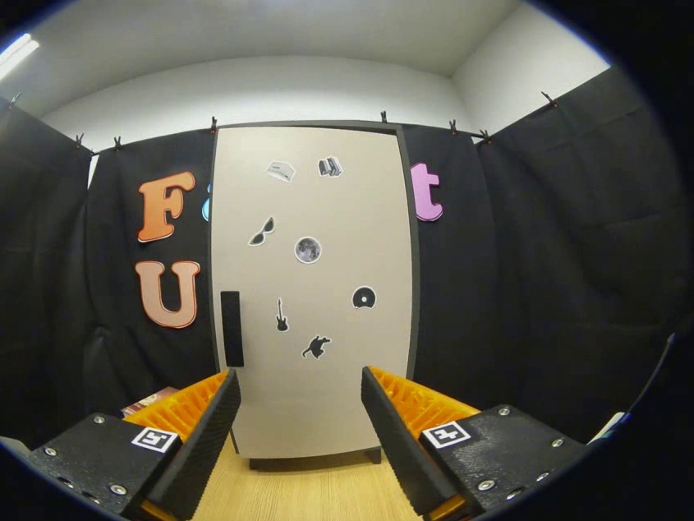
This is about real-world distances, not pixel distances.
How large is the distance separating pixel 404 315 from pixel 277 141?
0.424 metres

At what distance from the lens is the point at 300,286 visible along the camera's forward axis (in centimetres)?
42.7

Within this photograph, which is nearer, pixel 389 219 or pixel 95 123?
pixel 389 219

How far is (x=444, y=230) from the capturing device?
1.028 m

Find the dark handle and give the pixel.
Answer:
(232, 328)

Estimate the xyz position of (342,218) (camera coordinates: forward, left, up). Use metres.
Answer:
(0.449, 0.007, 0.082)

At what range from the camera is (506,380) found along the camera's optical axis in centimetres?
91.8

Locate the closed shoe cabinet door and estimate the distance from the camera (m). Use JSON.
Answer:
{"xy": [314, 283], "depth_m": 0.433}

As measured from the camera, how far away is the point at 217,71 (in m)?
1.146

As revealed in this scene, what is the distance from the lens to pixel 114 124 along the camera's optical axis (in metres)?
0.940

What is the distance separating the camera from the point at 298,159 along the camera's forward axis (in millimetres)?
436

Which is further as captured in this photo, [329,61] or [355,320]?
[329,61]

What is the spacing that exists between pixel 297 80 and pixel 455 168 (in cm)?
110.5

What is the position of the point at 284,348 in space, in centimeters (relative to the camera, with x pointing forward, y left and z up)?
(41.5, 9.9, -16.7)

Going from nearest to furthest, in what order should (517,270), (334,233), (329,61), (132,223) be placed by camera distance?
(334,233) → (132,223) → (517,270) → (329,61)

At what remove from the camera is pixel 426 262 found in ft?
3.317

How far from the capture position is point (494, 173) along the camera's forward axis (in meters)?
1.051

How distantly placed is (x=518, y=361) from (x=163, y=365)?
4.788 ft

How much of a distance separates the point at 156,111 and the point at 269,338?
5.291ft
